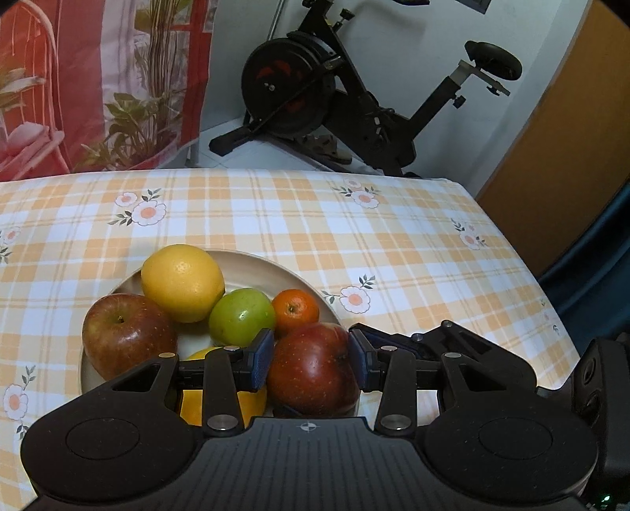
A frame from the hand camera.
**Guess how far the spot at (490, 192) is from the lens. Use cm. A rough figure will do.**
Depth: 68 cm.

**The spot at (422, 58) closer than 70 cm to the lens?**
no

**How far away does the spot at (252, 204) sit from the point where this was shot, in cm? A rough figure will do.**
The depth is 32 cm.

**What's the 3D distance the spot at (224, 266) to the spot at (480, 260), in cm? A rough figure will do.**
About 34 cm, straight-line.

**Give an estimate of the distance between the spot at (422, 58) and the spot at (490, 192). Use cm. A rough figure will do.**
Looks like 75 cm.

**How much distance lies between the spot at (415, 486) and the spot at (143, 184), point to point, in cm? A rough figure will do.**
Best guess: 37 cm.

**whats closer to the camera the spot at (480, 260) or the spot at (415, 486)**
Should be the spot at (415, 486).

